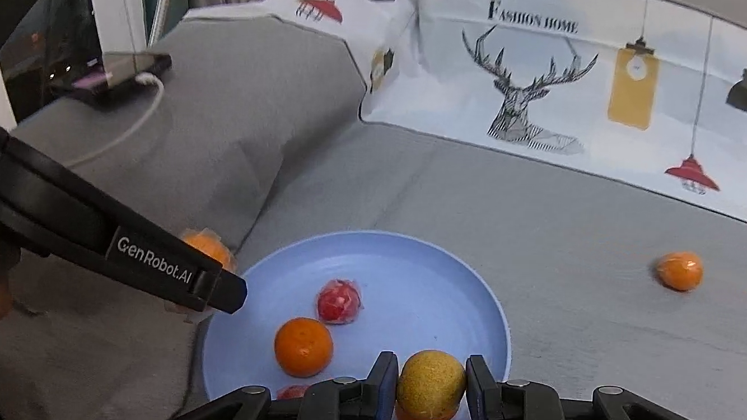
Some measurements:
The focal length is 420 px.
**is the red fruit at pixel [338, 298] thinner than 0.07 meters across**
yes

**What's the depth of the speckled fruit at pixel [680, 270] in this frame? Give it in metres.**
roughly 0.315 meters

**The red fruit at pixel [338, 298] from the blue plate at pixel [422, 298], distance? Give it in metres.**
roughly 0.062 meters

